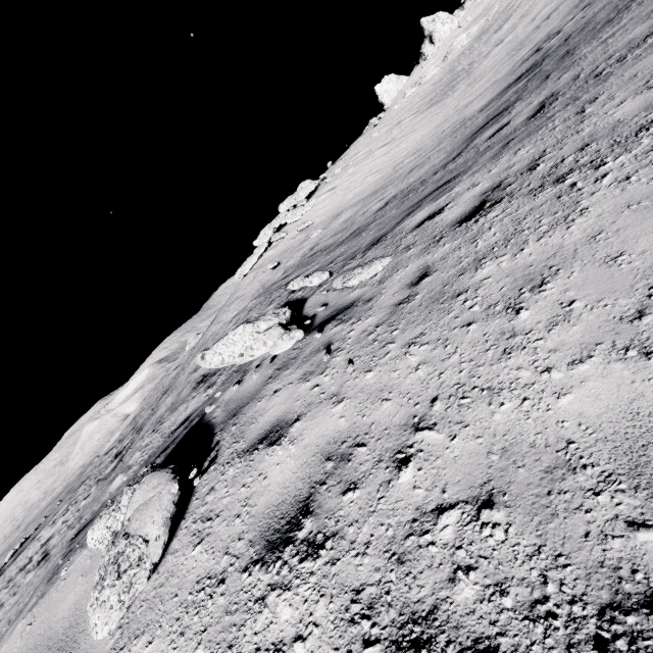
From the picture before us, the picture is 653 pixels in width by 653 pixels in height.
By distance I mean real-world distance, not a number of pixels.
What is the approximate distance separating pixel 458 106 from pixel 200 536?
1906 centimetres

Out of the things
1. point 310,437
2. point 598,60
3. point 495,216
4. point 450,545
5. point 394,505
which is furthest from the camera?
point 598,60

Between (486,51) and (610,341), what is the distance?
90.1 ft

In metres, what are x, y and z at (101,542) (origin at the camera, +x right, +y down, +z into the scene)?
(-2.10, 2.02, 3.05)

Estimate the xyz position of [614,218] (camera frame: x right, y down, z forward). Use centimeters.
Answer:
(211, -79, 238)

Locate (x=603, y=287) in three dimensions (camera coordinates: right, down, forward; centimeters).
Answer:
(168, -24, 198)

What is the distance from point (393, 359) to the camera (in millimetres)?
2771

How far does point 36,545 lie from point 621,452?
24.2 m

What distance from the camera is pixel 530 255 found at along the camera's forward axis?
8.85 feet

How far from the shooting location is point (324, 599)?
5.26 ft

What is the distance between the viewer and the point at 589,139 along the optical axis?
3701 millimetres

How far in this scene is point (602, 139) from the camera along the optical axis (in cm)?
350

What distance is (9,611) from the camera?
1125cm

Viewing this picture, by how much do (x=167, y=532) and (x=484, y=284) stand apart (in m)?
3.37

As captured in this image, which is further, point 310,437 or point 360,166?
point 360,166

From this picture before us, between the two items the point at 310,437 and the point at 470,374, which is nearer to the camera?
the point at 470,374

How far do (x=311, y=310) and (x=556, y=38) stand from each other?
45.8ft

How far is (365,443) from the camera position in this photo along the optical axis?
7.29 feet

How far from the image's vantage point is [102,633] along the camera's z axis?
2266 mm

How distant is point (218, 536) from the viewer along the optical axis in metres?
2.44

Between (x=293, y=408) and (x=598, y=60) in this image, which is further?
(x=598, y=60)

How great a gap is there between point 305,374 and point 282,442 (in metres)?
0.91

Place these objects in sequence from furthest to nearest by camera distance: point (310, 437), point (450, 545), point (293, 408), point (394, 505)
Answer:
point (293, 408)
point (310, 437)
point (394, 505)
point (450, 545)
